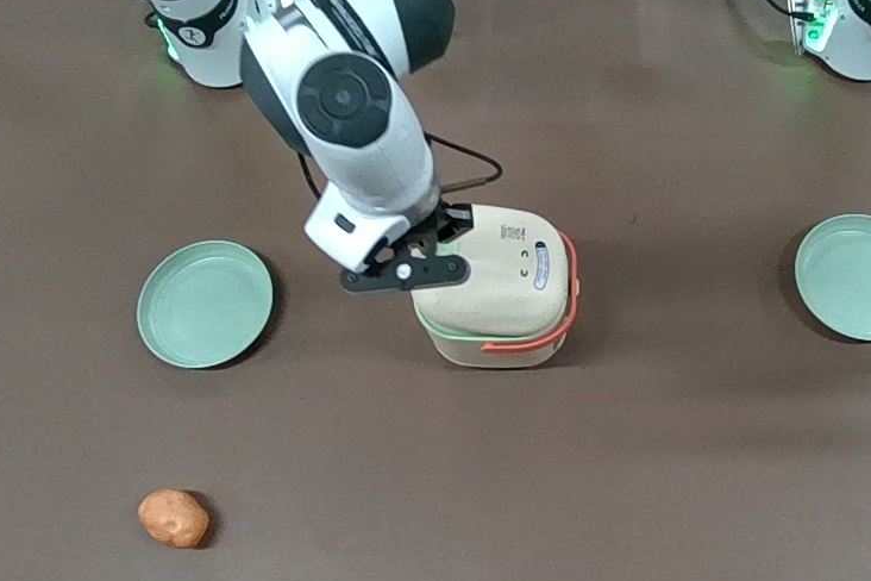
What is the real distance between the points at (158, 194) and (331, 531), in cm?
60.3
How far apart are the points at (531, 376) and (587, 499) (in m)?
0.19
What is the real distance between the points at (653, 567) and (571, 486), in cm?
14.8
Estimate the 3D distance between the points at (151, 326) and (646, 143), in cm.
79.6
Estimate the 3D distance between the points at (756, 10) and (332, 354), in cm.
90.4
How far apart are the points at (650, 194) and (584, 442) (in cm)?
40.2
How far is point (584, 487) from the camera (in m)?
1.06
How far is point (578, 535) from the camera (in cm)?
103.1
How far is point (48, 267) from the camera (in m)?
1.19
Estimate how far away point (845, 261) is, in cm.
115.8
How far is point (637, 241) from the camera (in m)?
1.18
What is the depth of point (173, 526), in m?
0.99
